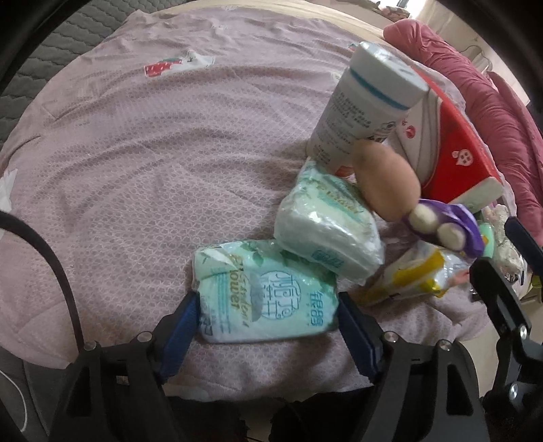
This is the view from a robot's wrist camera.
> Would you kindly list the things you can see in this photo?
I can see dark gripper fingers, clear-wrapped packages, a white cylinder, a rounded tan object, a shiny yellow packet, something purple and a crumpled cloth.
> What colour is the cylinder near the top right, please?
Mostly white.
> How long would a straight line from the mint green tissue pack @ (265, 292) to the point @ (367, 99) be? Give it in m.
0.118 m
> I'd like the distance from the camera to the yellow snack bag @ (414, 275). Give it in m.
0.086 m
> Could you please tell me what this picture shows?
A dark two-fingered gripper is reaching around a packaged item on a crumpled cloth, with an assortment of other small items piled beside it.
